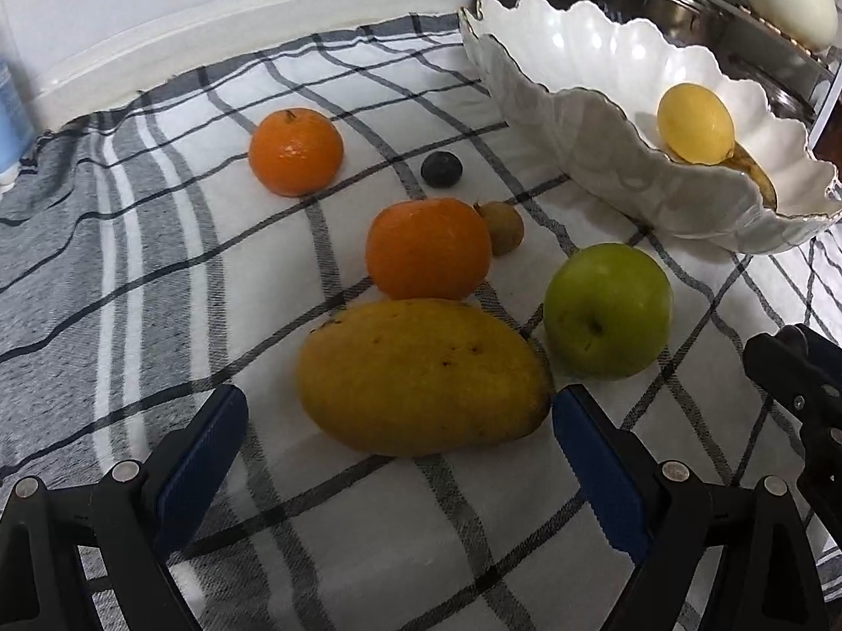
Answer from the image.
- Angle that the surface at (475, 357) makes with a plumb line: 80 deg
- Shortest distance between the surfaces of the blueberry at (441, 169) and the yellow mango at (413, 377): 9.3 cm
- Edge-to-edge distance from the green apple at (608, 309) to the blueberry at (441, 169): 8.6 cm
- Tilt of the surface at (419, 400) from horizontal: 27 deg
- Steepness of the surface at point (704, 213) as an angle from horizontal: 66 deg
